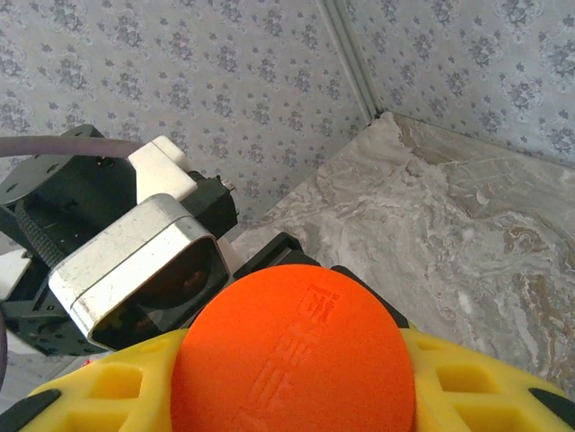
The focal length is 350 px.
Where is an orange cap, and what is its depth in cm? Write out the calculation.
Position in the image: (294, 348)
Endpoints: (181, 348), (405, 348)
Apparent span = 405 - 181 = 224 px
Actual span ~ 4.4 cm
Depth = focal length * actual span / apparent span = 350 * 4.4 / 224 = 6.9 cm
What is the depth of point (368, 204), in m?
0.66
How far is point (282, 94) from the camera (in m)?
0.75
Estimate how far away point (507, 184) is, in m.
0.54
